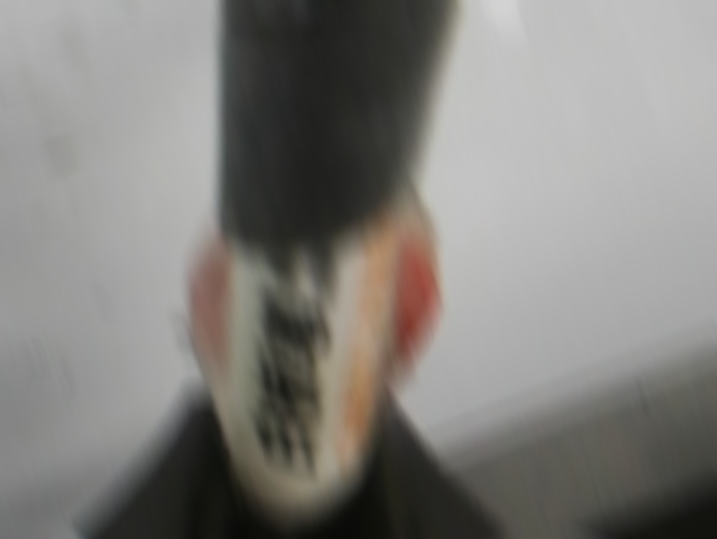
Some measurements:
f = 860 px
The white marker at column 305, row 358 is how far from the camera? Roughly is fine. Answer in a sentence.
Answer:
The z-distance from the camera to the white marker at column 305, row 358 is 9 centimeters.
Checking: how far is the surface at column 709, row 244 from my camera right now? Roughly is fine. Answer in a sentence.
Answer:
The distance from the camera to the surface at column 709, row 244 is 33 centimeters.
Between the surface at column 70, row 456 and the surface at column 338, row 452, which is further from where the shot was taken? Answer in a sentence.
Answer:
Of the pair the surface at column 338, row 452 and the surface at column 70, row 456, the one farther out is the surface at column 70, row 456.
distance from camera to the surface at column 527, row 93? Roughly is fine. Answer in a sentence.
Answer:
Looking through the camera, the surface at column 527, row 93 is about 24 centimeters away.
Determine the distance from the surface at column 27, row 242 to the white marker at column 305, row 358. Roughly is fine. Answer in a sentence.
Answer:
Measured in 3D, the distance from the surface at column 27, row 242 to the white marker at column 305, row 358 is 16 centimeters.
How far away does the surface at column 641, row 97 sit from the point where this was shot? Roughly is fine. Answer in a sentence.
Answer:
The estimated depth of the surface at column 641, row 97 from the camera is 26 centimeters.
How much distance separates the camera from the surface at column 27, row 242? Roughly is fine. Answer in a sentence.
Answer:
In camera coordinates, the surface at column 27, row 242 has a depth of 23 centimeters.
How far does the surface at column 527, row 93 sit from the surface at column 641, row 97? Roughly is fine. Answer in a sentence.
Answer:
The surface at column 527, row 93 lies at a distance from the surface at column 641, row 97 of about 4 centimeters.
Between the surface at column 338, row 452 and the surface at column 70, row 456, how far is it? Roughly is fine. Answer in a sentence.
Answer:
The surface at column 70, row 456 and the surface at column 338, row 452 are 23 centimeters apart.
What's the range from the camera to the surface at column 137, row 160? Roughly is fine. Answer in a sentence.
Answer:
The distance between the lens and the surface at column 137, row 160 is 22 centimeters.
